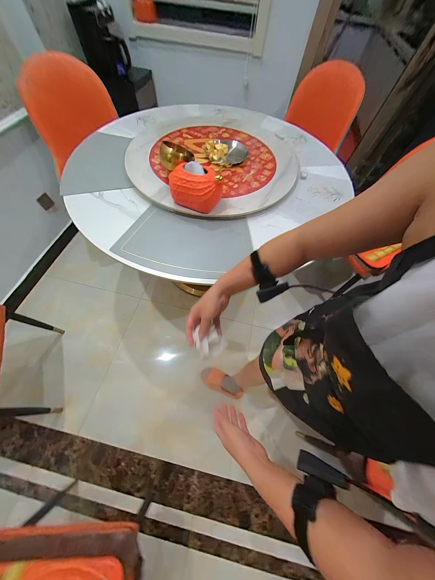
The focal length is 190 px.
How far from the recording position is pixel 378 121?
4.642ft

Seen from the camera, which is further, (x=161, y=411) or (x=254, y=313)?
(x=254, y=313)

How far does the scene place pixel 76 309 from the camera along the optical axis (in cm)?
131.0

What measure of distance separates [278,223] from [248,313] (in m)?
0.742

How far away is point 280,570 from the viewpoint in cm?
81.9

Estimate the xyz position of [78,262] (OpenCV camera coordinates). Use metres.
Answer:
(-1.123, -0.222, 1.517)

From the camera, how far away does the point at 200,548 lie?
0.826m

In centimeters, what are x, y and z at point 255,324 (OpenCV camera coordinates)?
(26.5, 24.3, 132.7)

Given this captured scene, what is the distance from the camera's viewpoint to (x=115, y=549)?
1.697 feet

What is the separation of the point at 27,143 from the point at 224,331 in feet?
5.852

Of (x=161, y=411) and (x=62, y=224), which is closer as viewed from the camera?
(x=161, y=411)

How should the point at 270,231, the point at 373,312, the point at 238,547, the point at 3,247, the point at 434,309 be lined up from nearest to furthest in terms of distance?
the point at 434,309, the point at 373,312, the point at 270,231, the point at 238,547, the point at 3,247

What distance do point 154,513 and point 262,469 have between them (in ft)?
3.095

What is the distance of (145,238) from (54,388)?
1184 millimetres

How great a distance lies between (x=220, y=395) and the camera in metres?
1.093

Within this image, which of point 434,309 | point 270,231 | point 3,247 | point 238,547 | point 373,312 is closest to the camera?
point 434,309

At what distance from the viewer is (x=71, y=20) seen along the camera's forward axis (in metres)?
1.478

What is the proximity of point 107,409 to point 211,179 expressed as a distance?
122.6 cm

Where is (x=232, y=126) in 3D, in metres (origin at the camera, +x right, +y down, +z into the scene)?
(0.085, -0.951, 1.092)

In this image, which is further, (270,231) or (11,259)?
(11,259)

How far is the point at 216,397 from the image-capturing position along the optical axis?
1.086 m

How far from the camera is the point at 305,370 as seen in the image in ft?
1.574

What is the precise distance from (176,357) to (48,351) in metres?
0.825
